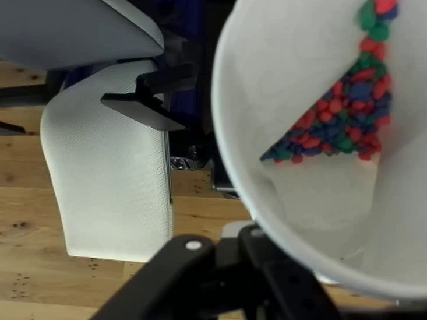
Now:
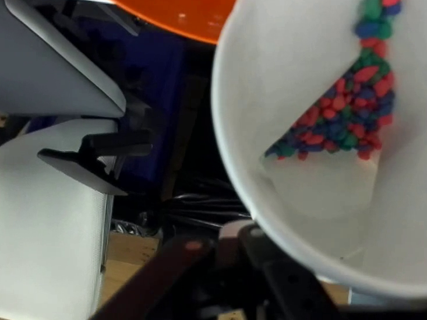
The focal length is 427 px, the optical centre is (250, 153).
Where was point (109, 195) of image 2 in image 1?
[165, 131]
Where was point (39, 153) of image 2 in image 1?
[102, 98]
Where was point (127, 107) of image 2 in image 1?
[165, 43]
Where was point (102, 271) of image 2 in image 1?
[171, 203]
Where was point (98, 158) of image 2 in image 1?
[154, 95]
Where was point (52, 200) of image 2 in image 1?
[111, 144]
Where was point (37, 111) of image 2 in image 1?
[76, 62]
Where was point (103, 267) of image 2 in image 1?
[171, 199]
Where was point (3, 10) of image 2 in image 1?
out of view
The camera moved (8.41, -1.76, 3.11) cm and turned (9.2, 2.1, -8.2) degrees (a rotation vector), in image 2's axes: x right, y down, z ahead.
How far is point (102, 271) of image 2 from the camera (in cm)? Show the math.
Same point in image 1: (171, 203)
Lens distortion: small
Without the rotation = (171, 203) rotated by (-9.2, -2.1, 8.2) degrees = (140, 261)
Shift in x = 140 - 102 = 38 px
Pixels from centre = 140 - 250 = -110 px
Depth = (focal length × move right - pixels from centre × move ahead) / shift = (427 × 8.41 - (-110) × 3.11) / 38 = (3591.07 - (-342.1)) / 38 = 3933.17 / 38 = 103.5 cm
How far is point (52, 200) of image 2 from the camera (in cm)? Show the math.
Same point in image 1: (111, 144)
Lens distortion: small
Without the rotation = (111, 144) rotated by (-9.2, -2.1, 8.2) degrees = (90, 192)
Shift in x = 90 - 52 = 38 px
Pixels from centre = 90 - 250 = -160 px
Depth = (focal length × move right - pixels from centre × move ahead) / shift = (427 × 8.41 - (-160) × 3.11) / 38 = (3591.07 - (-497.6)) / 38 = 4088.67 / 38 = 107.6 cm
